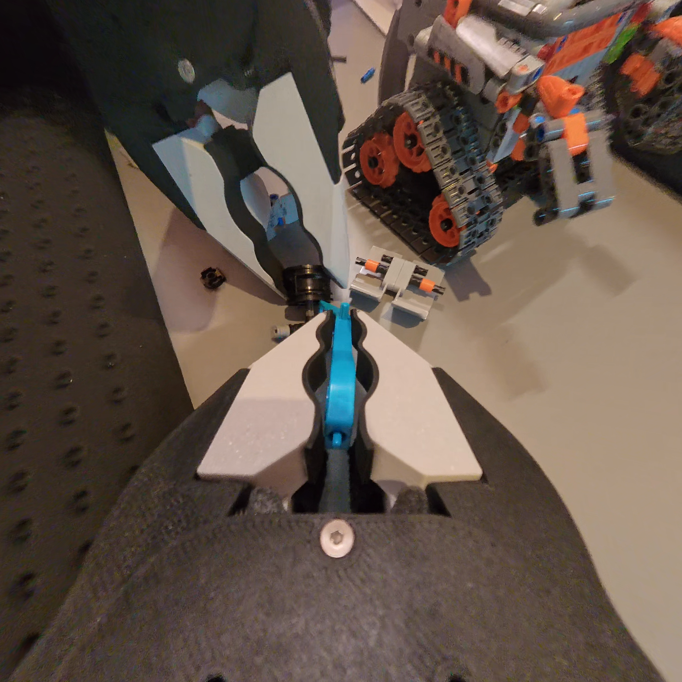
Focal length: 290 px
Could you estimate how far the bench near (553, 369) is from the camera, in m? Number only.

0.175

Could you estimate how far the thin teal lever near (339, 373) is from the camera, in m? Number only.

0.100

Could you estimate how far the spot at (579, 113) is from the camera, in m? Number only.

0.116

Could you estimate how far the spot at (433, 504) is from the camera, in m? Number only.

0.061

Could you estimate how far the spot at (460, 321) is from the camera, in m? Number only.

0.190

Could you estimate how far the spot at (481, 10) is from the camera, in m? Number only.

0.134

